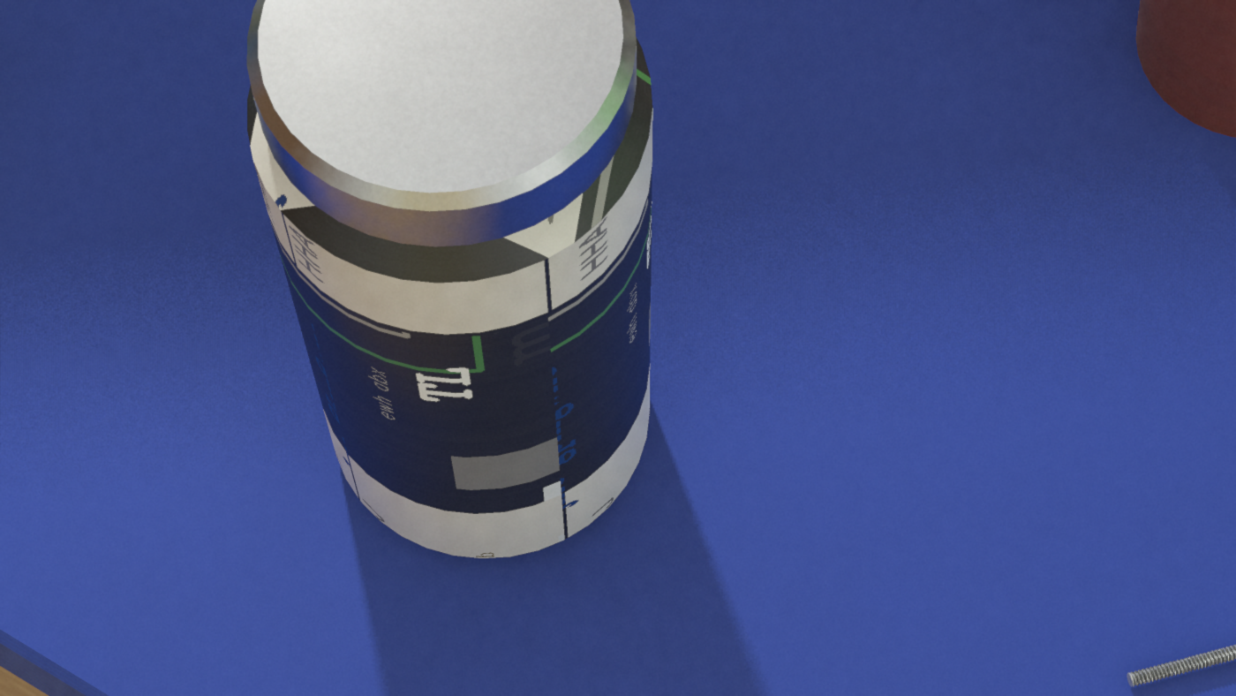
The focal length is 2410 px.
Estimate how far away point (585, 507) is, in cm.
47.2
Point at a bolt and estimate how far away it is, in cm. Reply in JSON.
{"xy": [1182, 666], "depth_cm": 46.9}
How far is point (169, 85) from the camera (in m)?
0.53
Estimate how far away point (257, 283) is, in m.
0.51
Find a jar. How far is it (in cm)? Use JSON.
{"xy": [465, 252], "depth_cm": 37.0}
